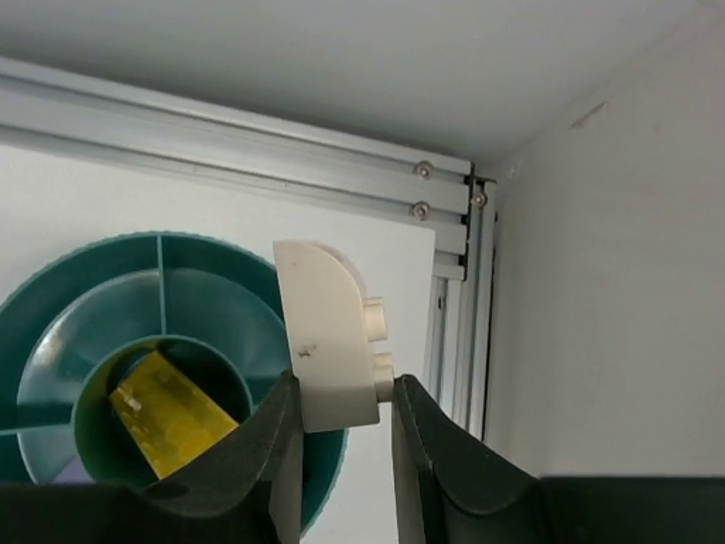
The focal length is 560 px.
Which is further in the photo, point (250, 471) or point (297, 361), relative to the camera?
point (297, 361)

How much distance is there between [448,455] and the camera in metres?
0.087

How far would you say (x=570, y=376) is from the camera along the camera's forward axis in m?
0.305

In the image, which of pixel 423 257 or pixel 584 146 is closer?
pixel 584 146

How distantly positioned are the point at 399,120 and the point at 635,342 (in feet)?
0.673

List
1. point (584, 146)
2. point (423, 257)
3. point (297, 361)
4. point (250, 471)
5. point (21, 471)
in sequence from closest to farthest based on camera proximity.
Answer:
point (250, 471), point (297, 361), point (21, 471), point (584, 146), point (423, 257)

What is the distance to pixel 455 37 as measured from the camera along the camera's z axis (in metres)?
0.286

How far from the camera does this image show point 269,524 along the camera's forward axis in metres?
0.072

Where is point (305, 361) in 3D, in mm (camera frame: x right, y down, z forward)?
(-14, 22, 135)

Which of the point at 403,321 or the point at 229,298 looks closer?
the point at 229,298

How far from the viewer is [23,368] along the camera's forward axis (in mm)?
255

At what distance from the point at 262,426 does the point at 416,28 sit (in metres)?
0.238

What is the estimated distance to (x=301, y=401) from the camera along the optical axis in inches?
5.34

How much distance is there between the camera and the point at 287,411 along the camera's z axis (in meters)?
0.111

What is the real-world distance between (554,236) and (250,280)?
186mm

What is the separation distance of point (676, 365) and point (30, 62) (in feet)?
1.250

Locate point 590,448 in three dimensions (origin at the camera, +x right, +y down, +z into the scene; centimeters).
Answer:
(11.8, 9.1, 28.2)

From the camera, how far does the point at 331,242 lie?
0.346 m

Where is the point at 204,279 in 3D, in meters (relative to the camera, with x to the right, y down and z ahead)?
(-0.082, 0.004, 0.287)

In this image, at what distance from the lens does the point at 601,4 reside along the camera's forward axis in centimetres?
25.9

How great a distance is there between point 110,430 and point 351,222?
185mm

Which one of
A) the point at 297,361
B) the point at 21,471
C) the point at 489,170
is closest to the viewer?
the point at 297,361

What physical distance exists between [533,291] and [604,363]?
0.262 feet
